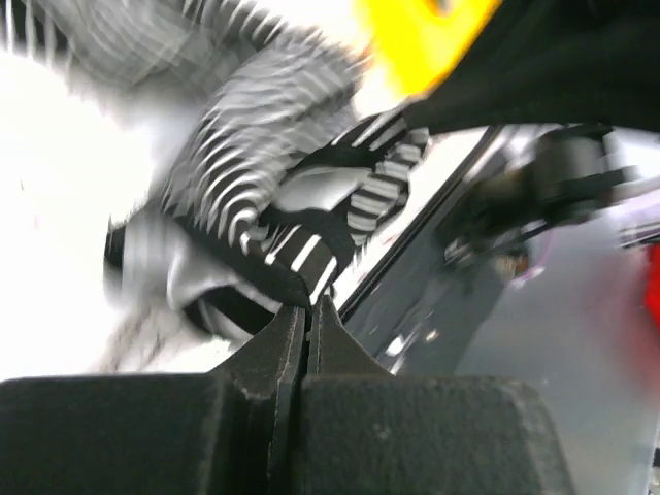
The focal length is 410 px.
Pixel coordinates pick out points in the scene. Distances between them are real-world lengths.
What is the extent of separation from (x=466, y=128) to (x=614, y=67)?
0.058 m

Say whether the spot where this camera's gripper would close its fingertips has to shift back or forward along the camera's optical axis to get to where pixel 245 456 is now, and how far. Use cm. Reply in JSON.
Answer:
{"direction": "back", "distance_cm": 9.8}

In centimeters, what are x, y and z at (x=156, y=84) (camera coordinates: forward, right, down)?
(29.4, -13.0, -12.4)

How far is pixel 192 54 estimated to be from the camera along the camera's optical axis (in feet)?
0.994

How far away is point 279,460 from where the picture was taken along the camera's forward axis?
0.204 feet

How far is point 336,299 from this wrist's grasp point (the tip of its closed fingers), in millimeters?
198

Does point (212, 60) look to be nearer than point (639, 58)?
No

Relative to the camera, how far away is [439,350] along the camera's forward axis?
39.5cm

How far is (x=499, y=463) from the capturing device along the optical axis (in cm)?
2.9

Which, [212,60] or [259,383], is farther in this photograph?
[212,60]

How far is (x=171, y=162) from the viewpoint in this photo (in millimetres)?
290

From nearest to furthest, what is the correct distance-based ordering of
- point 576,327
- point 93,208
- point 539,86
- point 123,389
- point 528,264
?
point 123,389
point 539,86
point 93,208
point 528,264
point 576,327

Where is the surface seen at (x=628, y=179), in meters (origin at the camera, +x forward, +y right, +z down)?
(0.335, 0.248, -0.061)

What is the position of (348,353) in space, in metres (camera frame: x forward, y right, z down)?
(0.088, 0.003, 0.022)

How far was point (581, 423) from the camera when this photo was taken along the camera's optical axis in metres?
0.503

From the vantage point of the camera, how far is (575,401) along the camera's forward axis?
505 mm

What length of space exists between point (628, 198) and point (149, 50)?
1.328 feet

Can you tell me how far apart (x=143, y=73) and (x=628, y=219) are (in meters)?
0.785

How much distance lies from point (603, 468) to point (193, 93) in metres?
0.636

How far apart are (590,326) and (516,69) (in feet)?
1.730

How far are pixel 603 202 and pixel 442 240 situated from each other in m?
0.148

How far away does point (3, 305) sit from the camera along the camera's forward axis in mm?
222

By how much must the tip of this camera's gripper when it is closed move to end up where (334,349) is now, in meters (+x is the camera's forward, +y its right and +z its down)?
(-0.059, 0.007, 0.003)

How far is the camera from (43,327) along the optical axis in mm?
230

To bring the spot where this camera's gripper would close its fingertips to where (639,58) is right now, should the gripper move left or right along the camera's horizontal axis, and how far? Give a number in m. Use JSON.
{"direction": "right", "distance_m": 0.100}

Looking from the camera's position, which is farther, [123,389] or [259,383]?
[259,383]

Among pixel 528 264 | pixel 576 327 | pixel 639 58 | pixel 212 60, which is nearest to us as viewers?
pixel 639 58
